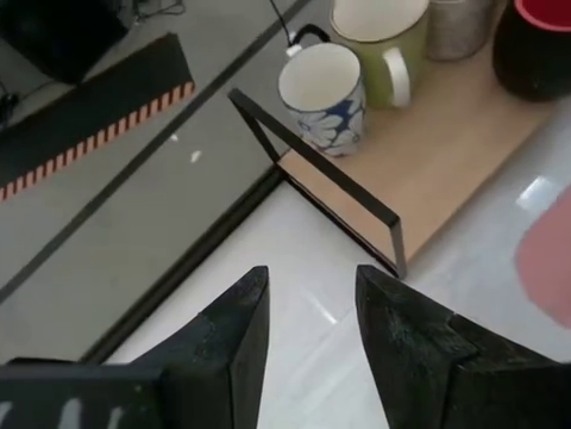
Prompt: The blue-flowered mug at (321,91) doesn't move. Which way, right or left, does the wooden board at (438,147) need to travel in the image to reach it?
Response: Left

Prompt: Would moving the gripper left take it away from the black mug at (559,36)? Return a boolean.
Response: True

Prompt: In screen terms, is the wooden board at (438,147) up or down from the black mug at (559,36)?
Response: Down

